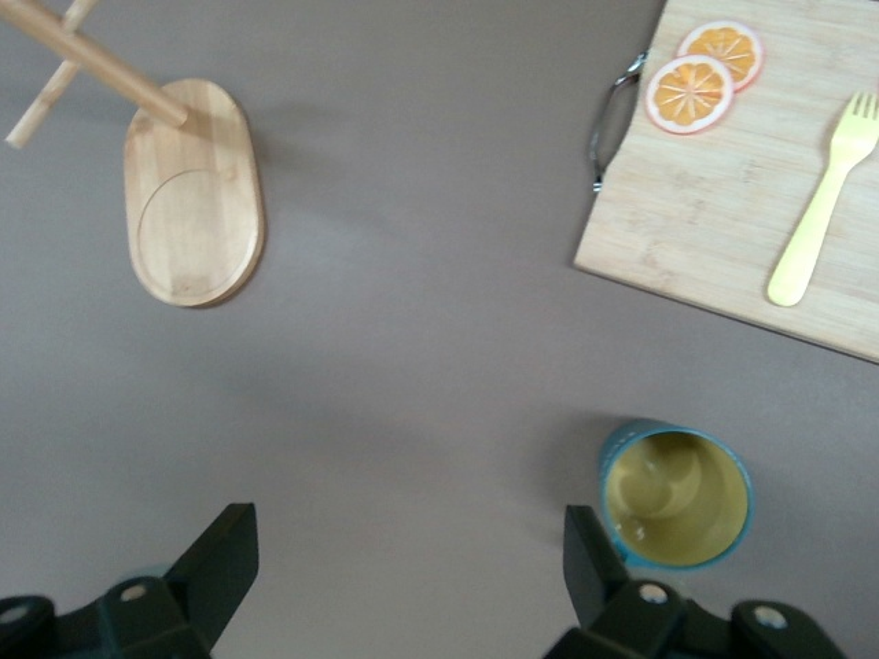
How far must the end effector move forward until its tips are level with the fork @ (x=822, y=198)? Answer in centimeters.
21.6 cm.
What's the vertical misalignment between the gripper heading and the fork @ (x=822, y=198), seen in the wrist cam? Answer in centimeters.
Up 13.9 cm.
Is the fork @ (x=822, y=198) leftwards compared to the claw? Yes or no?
No.
